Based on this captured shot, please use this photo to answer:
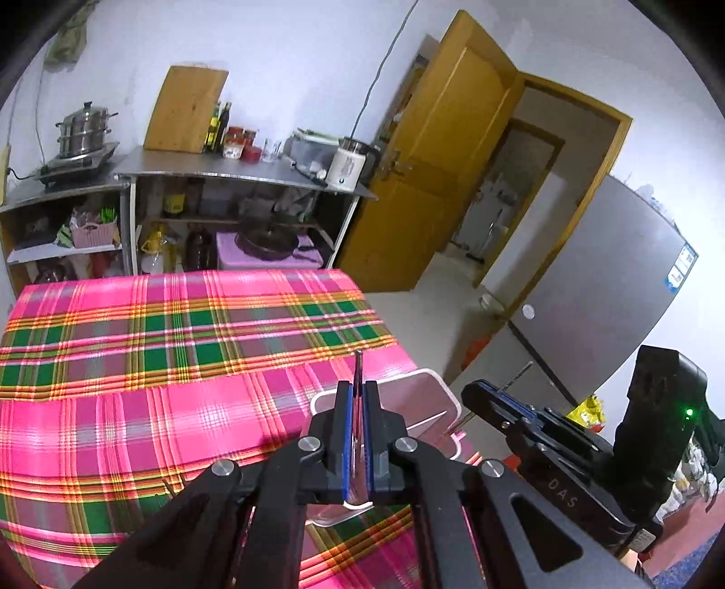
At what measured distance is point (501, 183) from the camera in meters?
3.119

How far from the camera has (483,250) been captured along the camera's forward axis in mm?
3656

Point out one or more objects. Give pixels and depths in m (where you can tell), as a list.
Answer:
- thin metal chopstick (358,363)
- pink-green plaid tablecloth (158,363): 0.301 m
- grey fridge (611,294)
- yellow door (444,158): 1.411 m
- pale pink utensil holder (427,403): 0.294 m

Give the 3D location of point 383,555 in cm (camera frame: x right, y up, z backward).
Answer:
(2.7, -27.4, -23.3)

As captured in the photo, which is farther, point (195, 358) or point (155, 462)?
point (195, 358)

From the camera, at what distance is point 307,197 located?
4.761ft

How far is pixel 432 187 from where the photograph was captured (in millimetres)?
1544

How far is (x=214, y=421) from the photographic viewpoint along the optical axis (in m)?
0.285

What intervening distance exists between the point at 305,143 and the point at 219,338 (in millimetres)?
1179

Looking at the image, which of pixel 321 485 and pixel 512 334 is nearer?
pixel 321 485

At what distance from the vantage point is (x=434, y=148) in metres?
1.324

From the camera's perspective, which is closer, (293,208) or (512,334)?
(512,334)

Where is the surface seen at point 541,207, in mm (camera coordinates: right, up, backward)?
(1840, 1106, -2214)

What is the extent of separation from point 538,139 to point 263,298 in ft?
11.228

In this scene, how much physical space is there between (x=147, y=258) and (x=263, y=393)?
118.4 centimetres

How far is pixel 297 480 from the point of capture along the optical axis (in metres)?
0.066

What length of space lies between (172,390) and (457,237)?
3.687 meters

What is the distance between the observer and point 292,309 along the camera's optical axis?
0.497m
